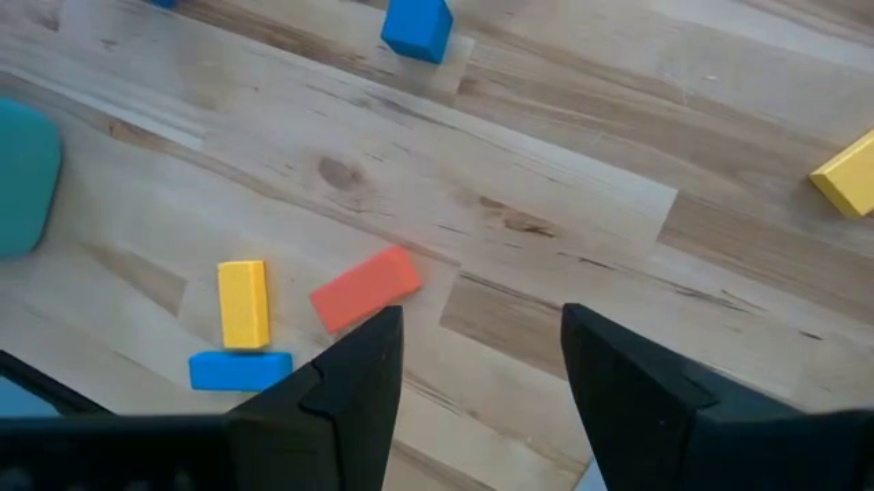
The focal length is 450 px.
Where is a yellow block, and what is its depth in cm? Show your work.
Pixel: (241, 274)
Edges: (240, 262), (246, 348)
Span in the image = sqrt((246 - 240)^2 + (348 - 262)^2) = 86 px
Real span ≈ 5.9 cm
Depth = focal length * real span / span in the image = 450 * 5.9 / 86 = 30.9 cm
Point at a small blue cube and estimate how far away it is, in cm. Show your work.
Pixel: (223, 370)
Edges: (241, 352), (241, 390)
Span in the image = 390 - 352 = 38 px
Real span ≈ 2.7 cm
Depth = focal length * real span / span in the image = 450 * 2.7 / 38 = 32.0 cm
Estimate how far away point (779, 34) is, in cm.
24.0
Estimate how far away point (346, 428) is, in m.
0.06
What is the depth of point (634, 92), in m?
0.26
